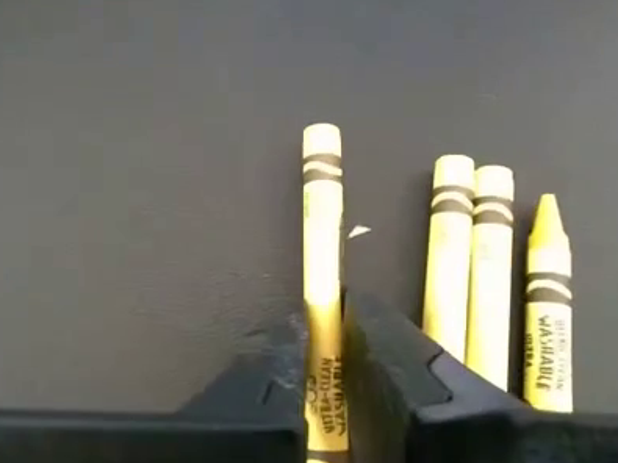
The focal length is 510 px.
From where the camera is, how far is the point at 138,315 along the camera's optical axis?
0.09m

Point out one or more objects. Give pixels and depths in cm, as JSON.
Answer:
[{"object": "yellow crayon", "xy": [548, 305], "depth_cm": 9.7}]

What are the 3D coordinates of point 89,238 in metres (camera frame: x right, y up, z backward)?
(-0.043, -0.001, -0.096)

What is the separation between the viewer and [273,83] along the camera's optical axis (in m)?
0.11

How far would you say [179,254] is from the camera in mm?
96

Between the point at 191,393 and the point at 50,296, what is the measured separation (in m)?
0.03

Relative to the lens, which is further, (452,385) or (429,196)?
(429,196)

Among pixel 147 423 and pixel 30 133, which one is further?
pixel 30 133

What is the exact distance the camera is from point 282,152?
10.3cm

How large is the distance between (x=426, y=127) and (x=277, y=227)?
0.122ft

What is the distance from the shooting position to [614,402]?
97 millimetres

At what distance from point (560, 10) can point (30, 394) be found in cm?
13.5

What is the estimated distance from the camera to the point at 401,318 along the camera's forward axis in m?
0.09

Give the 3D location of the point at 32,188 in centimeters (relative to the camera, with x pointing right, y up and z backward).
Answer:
(-5.6, 0.9, -9.7)

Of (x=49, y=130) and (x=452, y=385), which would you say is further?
(x=49, y=130)

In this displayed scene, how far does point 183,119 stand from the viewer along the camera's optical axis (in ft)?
0.34

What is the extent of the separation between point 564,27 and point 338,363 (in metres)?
0.09

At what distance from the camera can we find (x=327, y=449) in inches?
3.70
